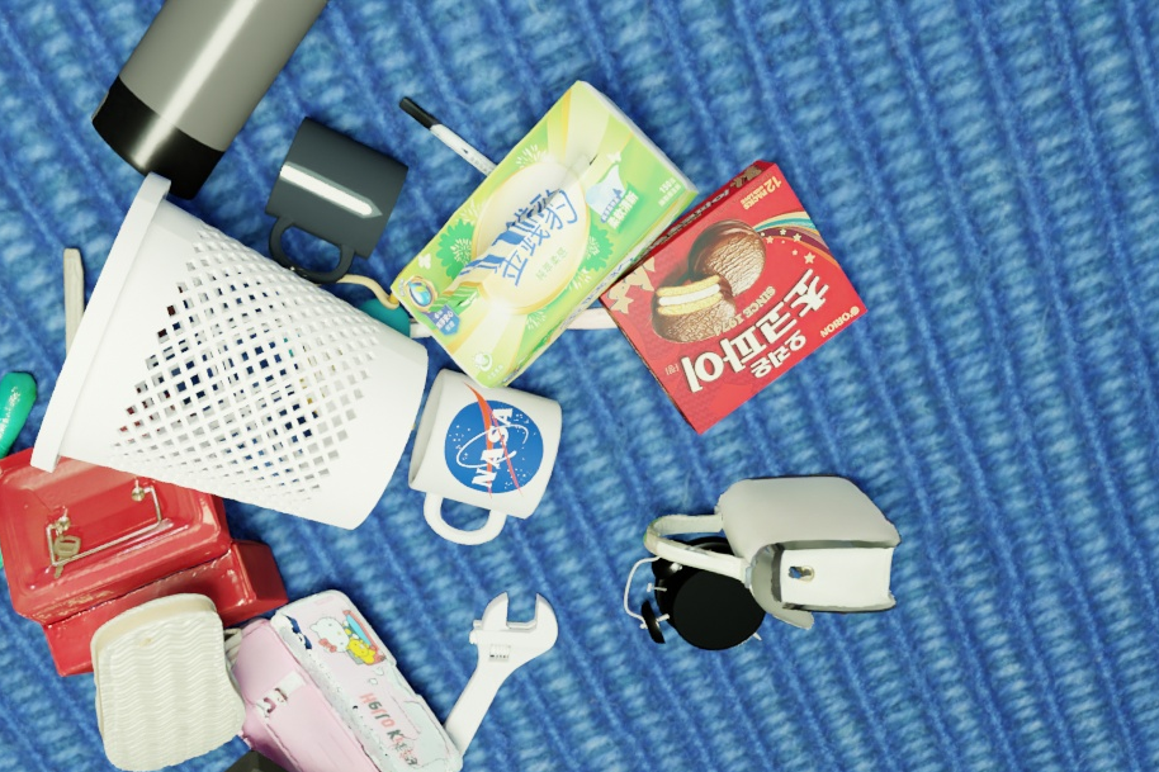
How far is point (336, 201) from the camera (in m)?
0.76
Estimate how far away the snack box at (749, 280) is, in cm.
85.8
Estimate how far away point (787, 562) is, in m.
0.84
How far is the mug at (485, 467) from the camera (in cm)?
86.4
